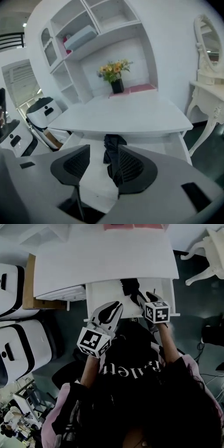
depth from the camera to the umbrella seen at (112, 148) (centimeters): 25.9
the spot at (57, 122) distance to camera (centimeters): 47.2
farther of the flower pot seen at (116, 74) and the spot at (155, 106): flower pot seen at (116, 74)
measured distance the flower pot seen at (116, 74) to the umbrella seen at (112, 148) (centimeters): 45.7
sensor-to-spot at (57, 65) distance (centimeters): 45.2
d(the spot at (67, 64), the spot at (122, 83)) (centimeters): 56.2
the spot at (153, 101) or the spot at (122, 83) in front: spot at (153, 101)
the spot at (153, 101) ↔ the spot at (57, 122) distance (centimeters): 75.6
